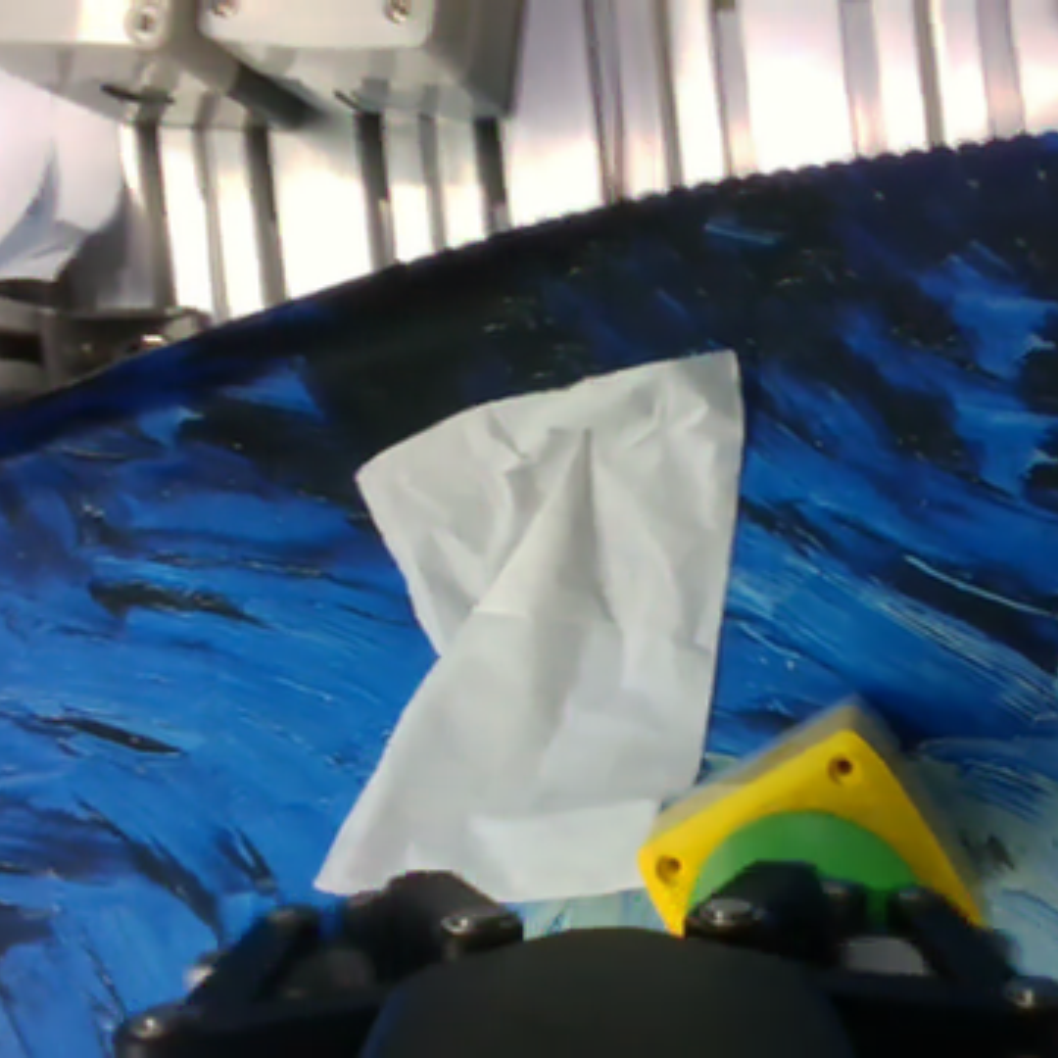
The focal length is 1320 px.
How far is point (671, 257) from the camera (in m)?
0.41
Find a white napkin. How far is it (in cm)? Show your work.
Pixel: (553, 501)
Edge pixels: (416, 611), (714, 641)
Size in the image = sqrt((714 - 416)^2 + (641 - 611)^2) = 300 px
Real size: about 9.7 cm
Depth = focal length * real size / size in the image = 1320 * 9.7 / 300 = 42.7 cm
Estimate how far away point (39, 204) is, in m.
0.45
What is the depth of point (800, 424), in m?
0.40
